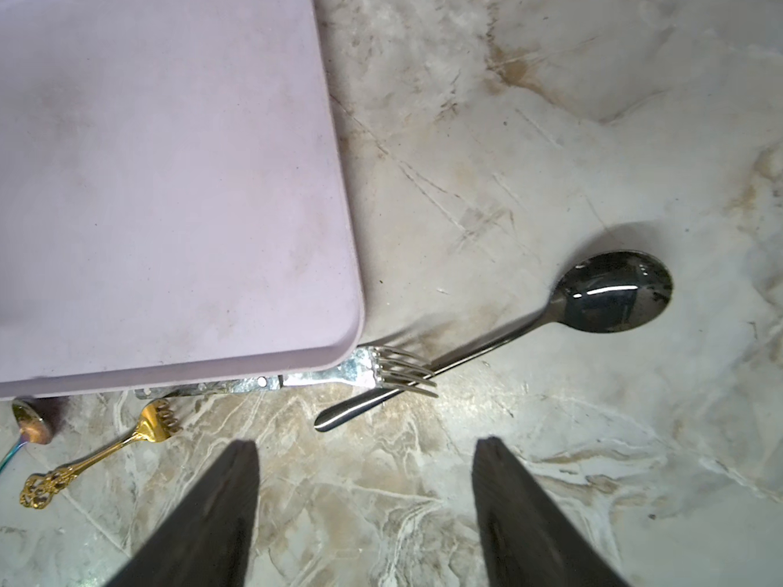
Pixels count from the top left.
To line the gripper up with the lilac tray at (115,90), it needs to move 171 mm left.
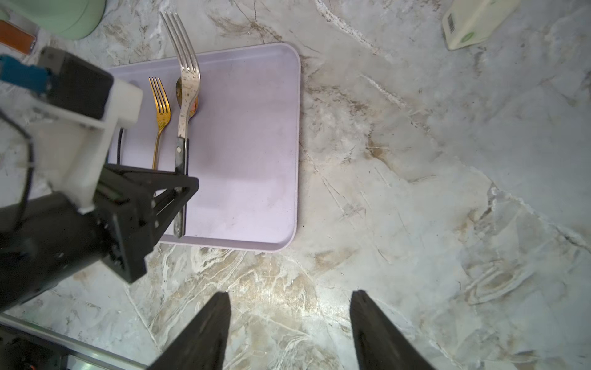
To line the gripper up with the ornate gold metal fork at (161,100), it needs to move 209 mm left.
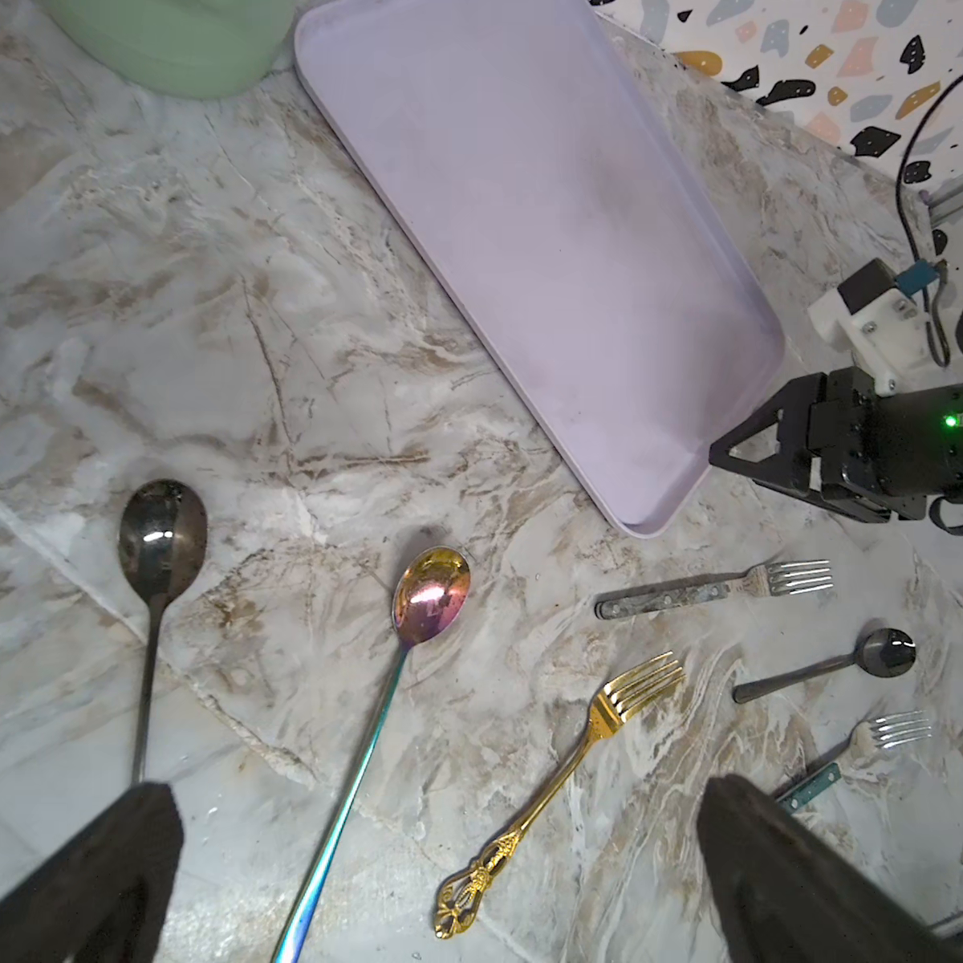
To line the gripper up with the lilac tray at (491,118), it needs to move 34 mm right.
